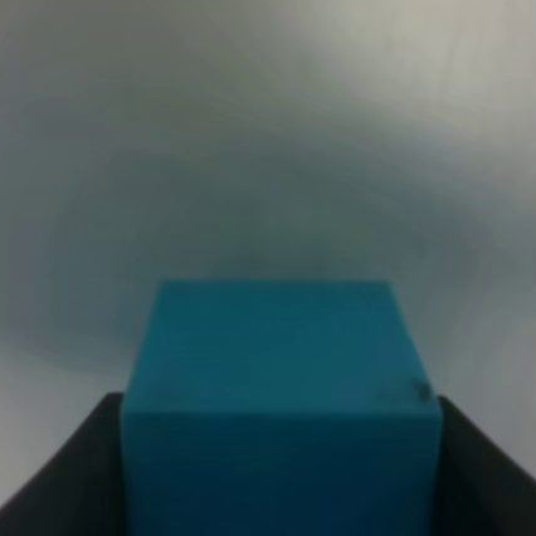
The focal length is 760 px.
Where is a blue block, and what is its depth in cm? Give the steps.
Pixel: (282, 410)
Endpoints: (122, 408), (439, 408)
Size in pixels = 439 - 122 = 317 px
Actual size ≈ 4.0 cm
Depth = focal length * actual size / size in pixels = 760 * 4.0 / 317 = 9.6 cm
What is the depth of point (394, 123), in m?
0.141
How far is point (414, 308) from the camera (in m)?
0.156
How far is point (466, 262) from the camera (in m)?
0.152
